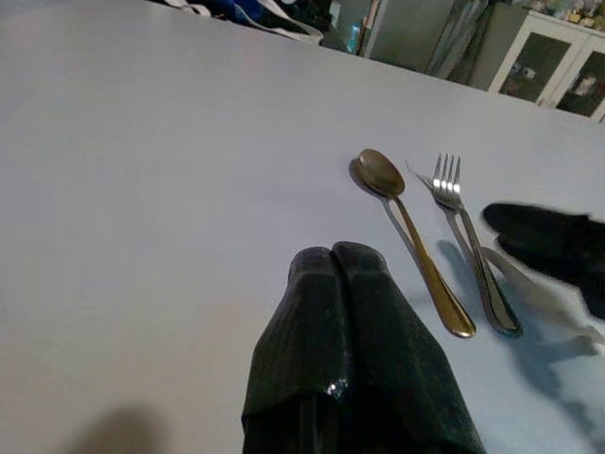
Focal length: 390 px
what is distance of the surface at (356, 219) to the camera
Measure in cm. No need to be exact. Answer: 25 cm.
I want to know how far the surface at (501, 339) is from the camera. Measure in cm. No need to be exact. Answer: 20 cm.
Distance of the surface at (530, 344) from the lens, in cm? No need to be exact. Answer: 20 cm.
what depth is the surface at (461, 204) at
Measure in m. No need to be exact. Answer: 0.30 m.
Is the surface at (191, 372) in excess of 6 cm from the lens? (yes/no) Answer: Yes.
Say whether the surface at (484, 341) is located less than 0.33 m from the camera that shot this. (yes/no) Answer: Yes.
